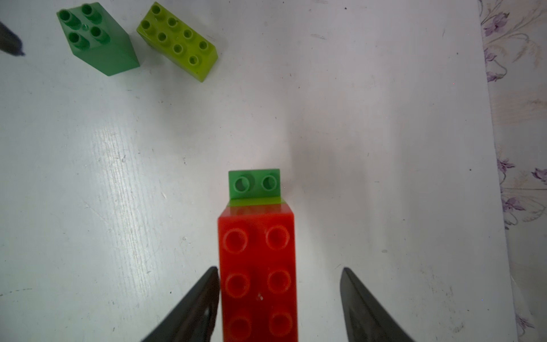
Question: gripper aperture needed for the lime brick at x=168, y=34?
Answer: approx. 3 centimeters

